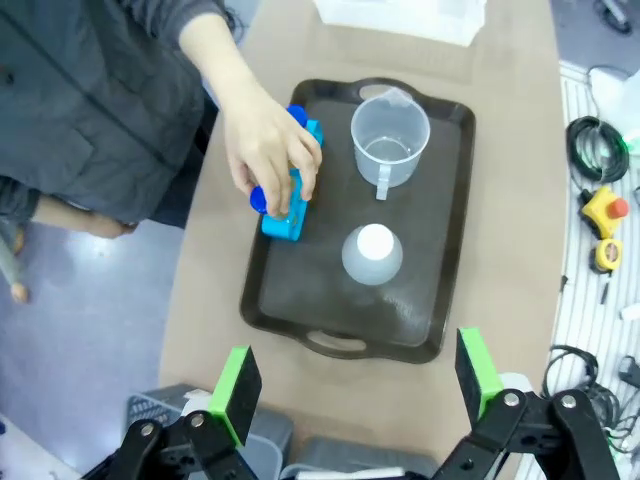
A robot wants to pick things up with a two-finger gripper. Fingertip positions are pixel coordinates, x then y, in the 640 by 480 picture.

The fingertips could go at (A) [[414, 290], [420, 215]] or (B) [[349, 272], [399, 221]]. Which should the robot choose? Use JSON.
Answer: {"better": "B", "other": "misses"}

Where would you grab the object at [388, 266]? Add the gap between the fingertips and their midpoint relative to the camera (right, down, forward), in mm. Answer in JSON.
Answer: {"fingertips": [[338, 248], [408, 260]], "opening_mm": 80, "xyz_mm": [57, 10, 402]}

